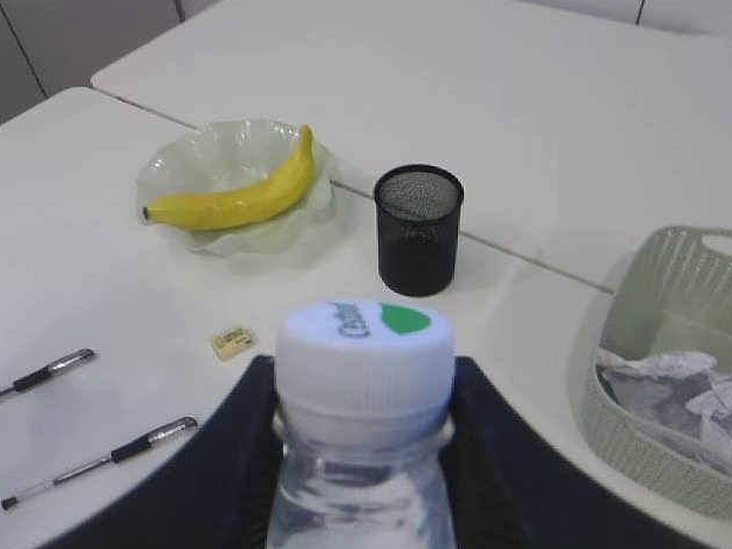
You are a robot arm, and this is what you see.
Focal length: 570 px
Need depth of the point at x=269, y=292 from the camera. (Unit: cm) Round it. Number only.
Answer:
59
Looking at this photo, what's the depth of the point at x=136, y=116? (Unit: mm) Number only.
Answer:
825
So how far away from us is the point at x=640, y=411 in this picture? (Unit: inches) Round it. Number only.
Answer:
19
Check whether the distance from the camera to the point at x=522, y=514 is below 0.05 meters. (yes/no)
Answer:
no
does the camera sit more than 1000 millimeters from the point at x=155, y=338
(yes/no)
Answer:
no
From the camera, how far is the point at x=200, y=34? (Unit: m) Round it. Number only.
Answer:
0.99
